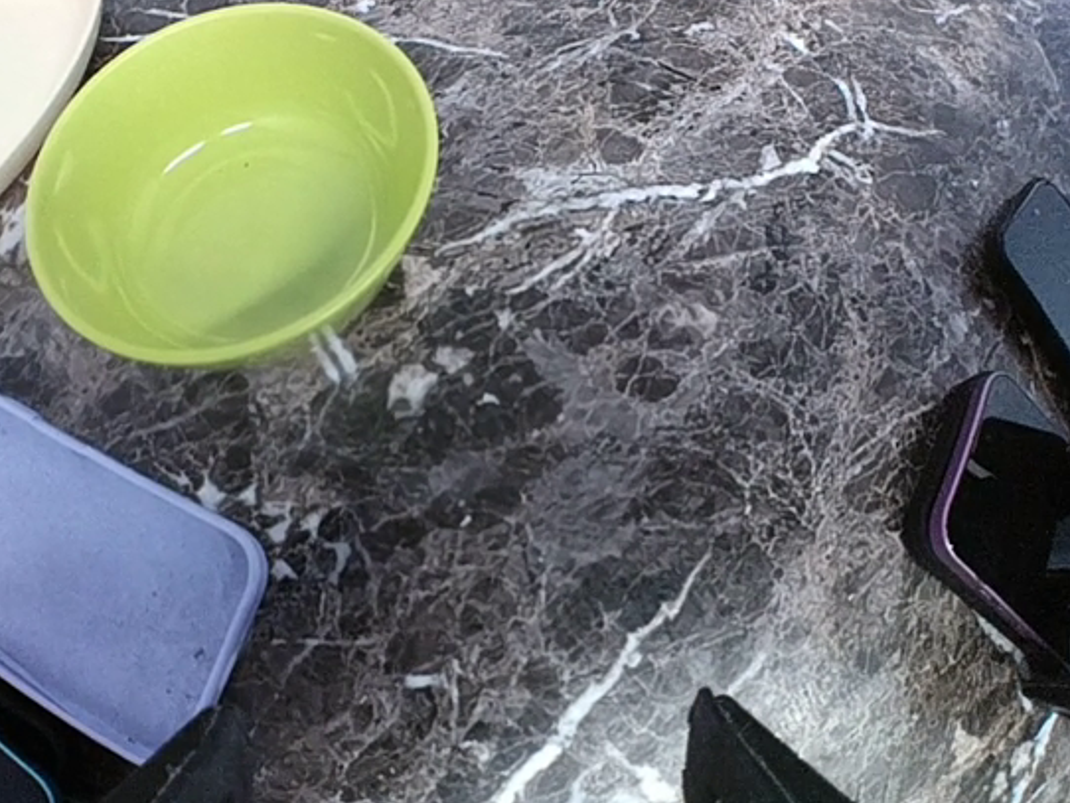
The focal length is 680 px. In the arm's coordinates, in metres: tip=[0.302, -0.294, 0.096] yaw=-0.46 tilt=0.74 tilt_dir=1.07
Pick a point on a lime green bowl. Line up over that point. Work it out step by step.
Lime green bowl: at (233, 174)
Spot straight below the gripper: (455, 682)
Offset right in the picture ≈ -0.069 m
Offset up in the picture ≈ 0.150 m
Picture right, in the arm's axes = (cos(yaw), sin(yaw)) = (cos(-0.46), sin(-0.46)) = (0.896, -0.444)
Picture up, in the arm's axes = (-sin(yaw), cos(yaw)) = (0.444, 0.896)
Move = offset right × picture right + offset up × picture up = -0.069 × (0.896, -0.444) + 0.150 × (0.444, 0.896) = (0.005, 0.165) m
Target = tip + move = (0.302, -0.294) + (0.005, 0.165) = (0.307, -0.129) m
Distance to move = √(0.005² + 0.165²) = 0.165 m
Lined up to begin with (within 0.02 m)? 0.165 ≥ 0.02, so no
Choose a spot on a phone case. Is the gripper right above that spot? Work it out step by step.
Phone case: at (56, 559)
Spot straight below the gripper: (455, 682)
Offset right in the picture ≈ -0.119 m
Offset up in the picture ≈ 0.029 m
Picture right, in the arm's axes = (cos(yaw), sin(yaw)) = (cos(-0.46), sin(-0.46)) = (0.896, -0.444)
Picture up, in the arm's axes = (-sin(yaw), cos(yaw)) = (0.444, 0.896)
Move = offset right × picture right + offset up × picture up = -0.119 × (0.896, -0.444) + 0.029 × (0.444, 0.896) = (-0.094, 0.079) m
Target = tip + move = (0.302, -0.294) + (-0.094, 0.079) = (0.208, -0.215) m
Distance to move = √((-0.094)² + 0.079²) = 0.123 m
Lined up (within 0.02 m)? 0.123 ≥ 0.02, so no
